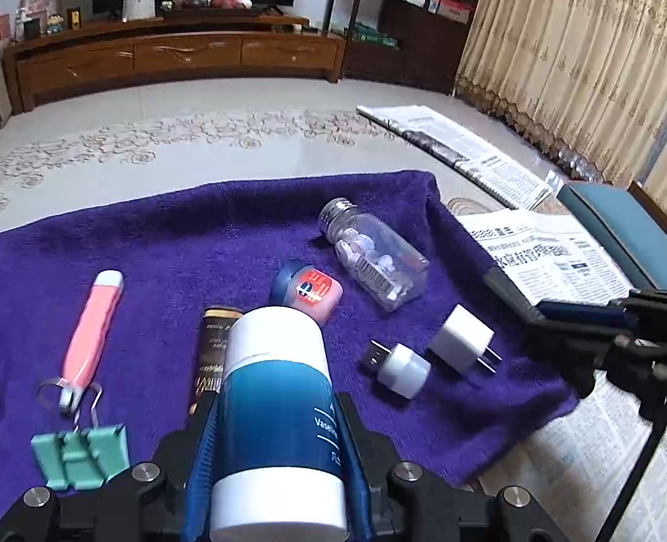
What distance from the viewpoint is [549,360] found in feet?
0.481

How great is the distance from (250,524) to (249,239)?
0.675 ft

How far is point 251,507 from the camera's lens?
66 millimetres

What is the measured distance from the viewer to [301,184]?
0.258 metres

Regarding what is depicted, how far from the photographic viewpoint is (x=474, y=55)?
7.590ft

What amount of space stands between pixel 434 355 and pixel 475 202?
239 mm

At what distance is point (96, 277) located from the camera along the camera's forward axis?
193 millimetres

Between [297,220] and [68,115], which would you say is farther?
[68,115]

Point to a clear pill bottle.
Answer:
[371,264]

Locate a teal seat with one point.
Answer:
[636, 246]

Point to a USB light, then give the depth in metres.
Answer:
(399, 369), 0.180 metres

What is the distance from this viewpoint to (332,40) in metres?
1.872

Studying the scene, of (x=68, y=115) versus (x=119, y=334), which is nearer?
(x=119, y=334)

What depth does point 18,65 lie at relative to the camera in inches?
42.85

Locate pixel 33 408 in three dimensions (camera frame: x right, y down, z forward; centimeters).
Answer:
(-14.7, 6.6, 12.9)

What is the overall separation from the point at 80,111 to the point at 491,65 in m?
2.612

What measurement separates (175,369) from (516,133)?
9.367ft

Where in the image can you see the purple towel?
(173, 264)

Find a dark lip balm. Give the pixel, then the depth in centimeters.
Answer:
[212,354], 17.0 centimeters

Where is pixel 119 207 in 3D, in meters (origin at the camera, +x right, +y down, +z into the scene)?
(-0.132, -0.043, 0.202)

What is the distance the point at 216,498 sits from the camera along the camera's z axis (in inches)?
2.84

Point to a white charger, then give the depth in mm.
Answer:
[462,339], 200 mm

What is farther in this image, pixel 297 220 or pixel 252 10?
pixel 252 10
